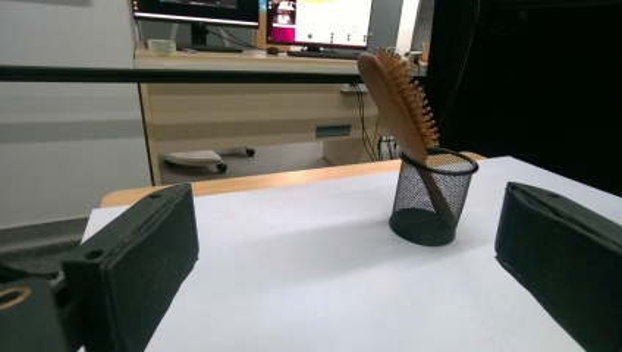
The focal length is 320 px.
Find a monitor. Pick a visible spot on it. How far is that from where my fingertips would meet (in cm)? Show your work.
Where the fingertips would meet: at (338, 197), depth ≈ 11.4 cm
Monitor: at (319, 25), depth ≈ 177.1 cm
Forward = object depth − fingertip depth = 177.1 − 11.4 = 165.7 cm
Right of the fingertips ≈ 3.1 cm
Down from the fingertips ≈ -84.8 cm
Straight-line distance = √(forward² + right² + down²) = √(165.7² + 3.1² + (-84.8)²) = 186.2 cm
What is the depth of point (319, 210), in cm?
44.4
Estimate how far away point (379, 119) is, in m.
1.782
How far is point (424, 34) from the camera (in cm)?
452.1
